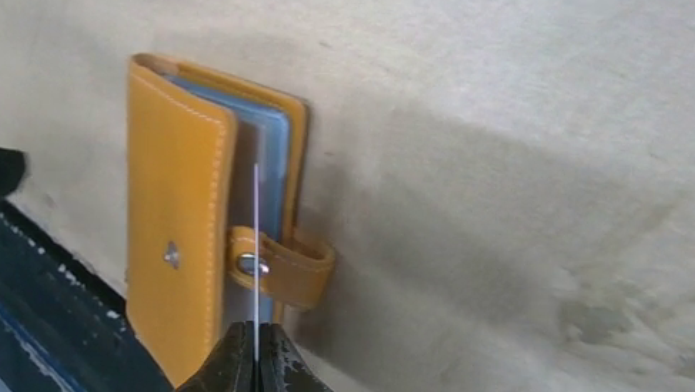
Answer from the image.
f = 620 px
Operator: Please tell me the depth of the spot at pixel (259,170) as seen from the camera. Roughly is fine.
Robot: 7 inches
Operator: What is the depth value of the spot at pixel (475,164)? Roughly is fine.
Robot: 6 inches
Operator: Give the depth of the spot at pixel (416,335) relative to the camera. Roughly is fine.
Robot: 7 inches
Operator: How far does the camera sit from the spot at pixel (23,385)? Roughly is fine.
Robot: 13 inches
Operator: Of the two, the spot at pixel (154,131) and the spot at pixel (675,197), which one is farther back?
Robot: The spot at pixel (154,131)
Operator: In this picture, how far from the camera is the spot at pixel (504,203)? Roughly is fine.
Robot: 6 inches
